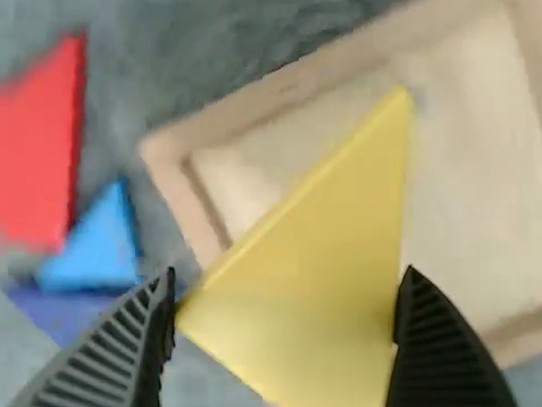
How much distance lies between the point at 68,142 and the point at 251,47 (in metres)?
0.064

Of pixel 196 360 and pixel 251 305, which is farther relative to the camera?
pixel 196 360

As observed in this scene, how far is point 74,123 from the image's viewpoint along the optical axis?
0.159 metres

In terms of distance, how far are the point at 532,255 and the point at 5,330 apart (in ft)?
0.620

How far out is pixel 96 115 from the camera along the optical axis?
0.165 metres

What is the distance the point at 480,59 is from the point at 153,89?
3.93 inches

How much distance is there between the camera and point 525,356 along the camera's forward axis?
181mm

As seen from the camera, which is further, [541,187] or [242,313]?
[541,187]

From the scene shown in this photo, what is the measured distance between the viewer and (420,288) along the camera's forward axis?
118 mm

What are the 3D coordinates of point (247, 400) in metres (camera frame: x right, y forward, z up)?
(-0.009, 0.198, -0.077)

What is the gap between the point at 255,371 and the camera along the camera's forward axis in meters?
0.116

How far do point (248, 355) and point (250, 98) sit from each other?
7.6cm

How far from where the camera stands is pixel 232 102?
6.01 inches

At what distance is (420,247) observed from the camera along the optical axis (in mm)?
177

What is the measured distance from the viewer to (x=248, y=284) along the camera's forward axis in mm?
110

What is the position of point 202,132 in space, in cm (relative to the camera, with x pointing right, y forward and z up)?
(-2.1, 15.5, 2.1)

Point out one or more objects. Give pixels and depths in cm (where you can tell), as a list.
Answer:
- large yellow triangle [335,242]
- square wooden tray [165,157]: 15.7 cm

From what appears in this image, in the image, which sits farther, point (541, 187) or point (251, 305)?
point (541, 187)
